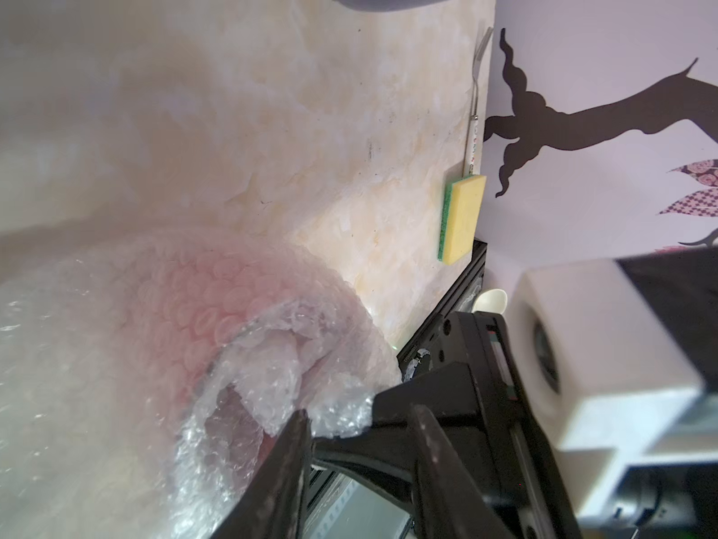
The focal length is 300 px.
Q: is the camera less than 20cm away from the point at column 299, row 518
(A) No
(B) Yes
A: B
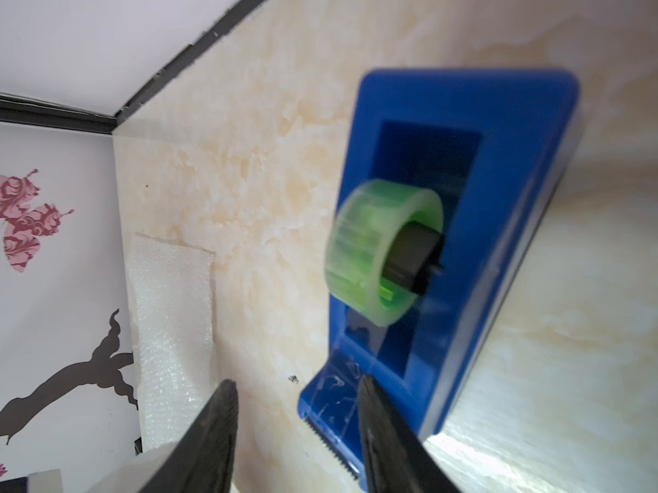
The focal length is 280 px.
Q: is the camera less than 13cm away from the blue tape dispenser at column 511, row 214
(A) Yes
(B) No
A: A
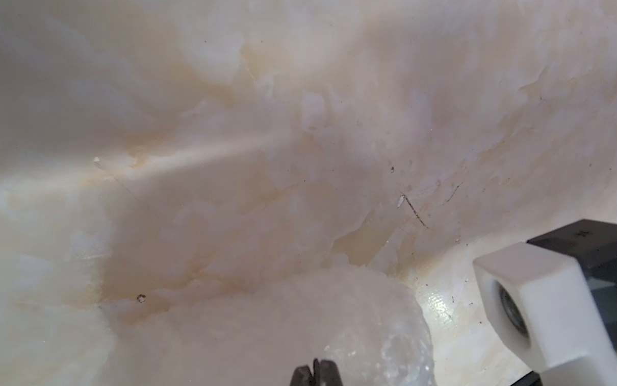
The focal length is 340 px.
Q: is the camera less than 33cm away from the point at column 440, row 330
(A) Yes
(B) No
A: A
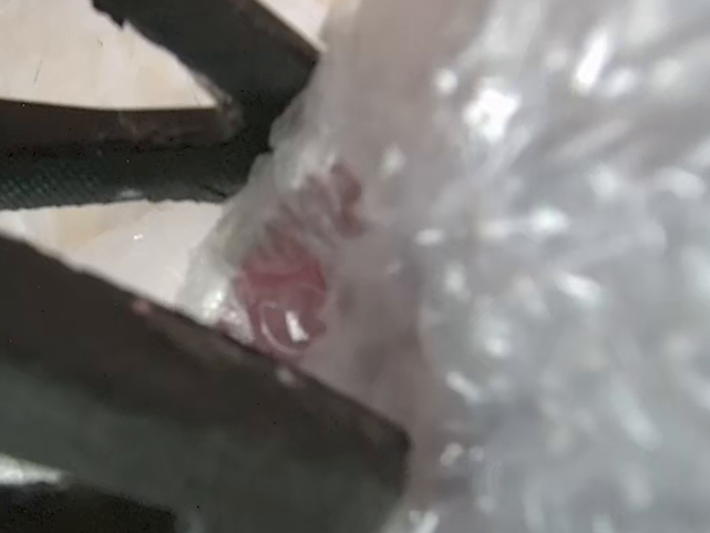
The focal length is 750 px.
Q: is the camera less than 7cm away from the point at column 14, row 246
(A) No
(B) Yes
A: B
